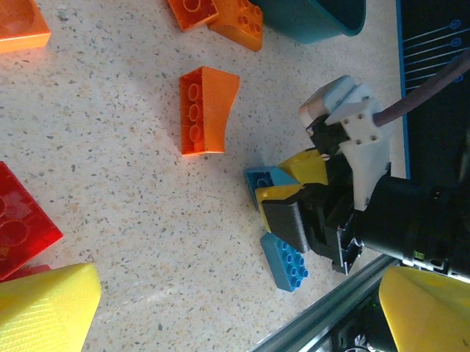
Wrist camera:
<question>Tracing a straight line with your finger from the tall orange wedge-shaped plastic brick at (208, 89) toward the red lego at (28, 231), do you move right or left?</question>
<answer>Left</answer>
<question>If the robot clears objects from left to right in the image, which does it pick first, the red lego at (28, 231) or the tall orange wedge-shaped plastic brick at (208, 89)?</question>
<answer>The red lego</answer>
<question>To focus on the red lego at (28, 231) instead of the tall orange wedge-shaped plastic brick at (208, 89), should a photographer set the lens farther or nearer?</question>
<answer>Nearer</answer>
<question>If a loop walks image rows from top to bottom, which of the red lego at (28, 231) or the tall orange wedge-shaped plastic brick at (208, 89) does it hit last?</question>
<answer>The red lego</answer>
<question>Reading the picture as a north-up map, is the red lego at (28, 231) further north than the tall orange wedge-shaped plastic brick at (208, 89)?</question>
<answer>No</answer>
